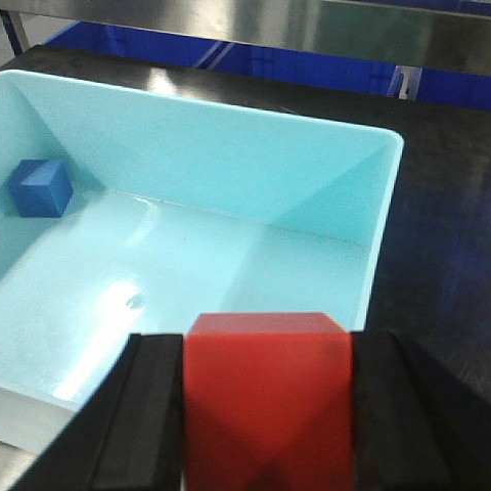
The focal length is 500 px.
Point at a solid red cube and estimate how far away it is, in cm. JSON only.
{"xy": [269, 375], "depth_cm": 9.8}
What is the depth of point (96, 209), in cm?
43.8
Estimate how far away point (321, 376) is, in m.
0.099
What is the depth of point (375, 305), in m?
0.370
